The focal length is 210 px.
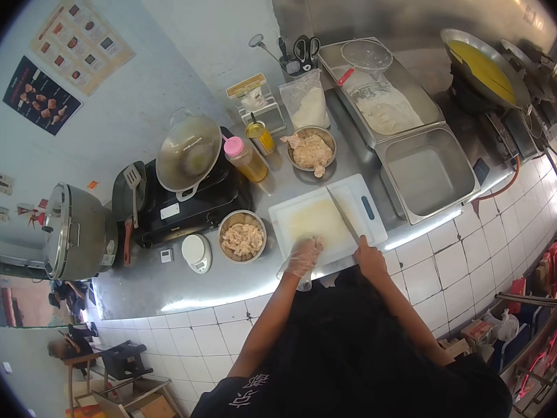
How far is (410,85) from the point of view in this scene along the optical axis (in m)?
0.694

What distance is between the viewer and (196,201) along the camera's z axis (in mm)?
741

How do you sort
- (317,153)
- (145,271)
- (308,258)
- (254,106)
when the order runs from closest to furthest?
(308,258), (254,106), (317,153), (145,271)

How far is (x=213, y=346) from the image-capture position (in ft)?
4.995

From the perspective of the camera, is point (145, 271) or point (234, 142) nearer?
point (234, 142)

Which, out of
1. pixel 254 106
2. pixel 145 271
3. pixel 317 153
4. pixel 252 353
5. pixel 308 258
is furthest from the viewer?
pixel 145 271

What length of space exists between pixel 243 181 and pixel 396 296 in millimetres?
606

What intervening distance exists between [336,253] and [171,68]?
3.072ft

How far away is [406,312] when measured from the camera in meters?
0.389

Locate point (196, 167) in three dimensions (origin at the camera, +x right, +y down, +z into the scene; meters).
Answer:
(-0.284, -0.144, 0.695)

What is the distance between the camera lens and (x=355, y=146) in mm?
849

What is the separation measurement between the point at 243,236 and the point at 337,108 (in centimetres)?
69.8

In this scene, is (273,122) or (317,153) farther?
(273,122)

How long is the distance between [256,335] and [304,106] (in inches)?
27.98

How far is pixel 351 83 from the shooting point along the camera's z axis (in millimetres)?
783

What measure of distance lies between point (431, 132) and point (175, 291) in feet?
3.843

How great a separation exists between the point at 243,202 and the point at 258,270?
24.3cm

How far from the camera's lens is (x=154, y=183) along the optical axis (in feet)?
2.590

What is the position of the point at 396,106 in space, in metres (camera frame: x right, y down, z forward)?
(0.463, -0.404, 0.674)

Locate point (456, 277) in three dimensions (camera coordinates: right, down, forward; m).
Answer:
(1.349, 0.524, 1.134)

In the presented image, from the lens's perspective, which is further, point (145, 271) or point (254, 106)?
point (145, 271)

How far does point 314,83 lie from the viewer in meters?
0.606

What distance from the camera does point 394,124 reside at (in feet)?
2.203
